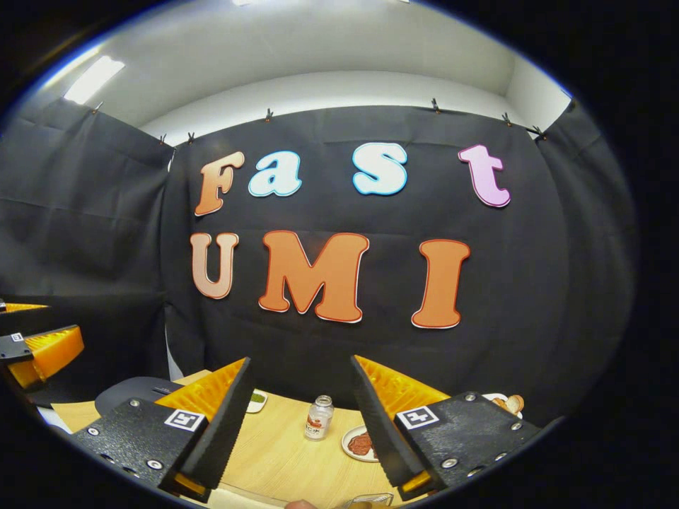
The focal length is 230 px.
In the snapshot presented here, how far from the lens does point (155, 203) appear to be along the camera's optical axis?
973 millimetres

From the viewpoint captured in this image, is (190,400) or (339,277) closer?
(190,400)

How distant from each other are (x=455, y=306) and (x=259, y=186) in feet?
2.811

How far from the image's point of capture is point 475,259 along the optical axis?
0.636 metres

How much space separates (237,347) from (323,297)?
464mm

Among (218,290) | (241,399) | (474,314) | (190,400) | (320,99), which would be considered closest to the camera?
(190,400)

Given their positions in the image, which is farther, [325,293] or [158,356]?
[158,356]

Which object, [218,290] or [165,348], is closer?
[218,290]

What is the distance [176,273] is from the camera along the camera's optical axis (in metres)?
0.948

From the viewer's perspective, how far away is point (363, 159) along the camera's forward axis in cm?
74.2

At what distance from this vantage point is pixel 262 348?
30.13 inches

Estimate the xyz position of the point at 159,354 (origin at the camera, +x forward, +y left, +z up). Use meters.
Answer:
(0.909, 1.042, -0.693)

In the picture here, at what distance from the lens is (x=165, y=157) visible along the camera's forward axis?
39.55 inches

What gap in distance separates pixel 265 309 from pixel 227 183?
2.108ft

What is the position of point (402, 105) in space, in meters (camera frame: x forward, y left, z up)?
(0.746, -0.308, 0.712)

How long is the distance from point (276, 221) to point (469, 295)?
72.3 cm

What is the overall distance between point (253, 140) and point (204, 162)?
12.76 inches

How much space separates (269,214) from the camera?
0.806m

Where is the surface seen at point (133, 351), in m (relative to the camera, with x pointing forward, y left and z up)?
(0.723, 1.072, -0.606)

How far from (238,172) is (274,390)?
1.074 meters

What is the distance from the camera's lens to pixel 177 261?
949mm

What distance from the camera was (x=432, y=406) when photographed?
0.067 m

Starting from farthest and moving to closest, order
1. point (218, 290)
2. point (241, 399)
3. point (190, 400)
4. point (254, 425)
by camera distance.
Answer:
point (218, 290) > point (254, 425) > point (241, 399) > point (190, 400)
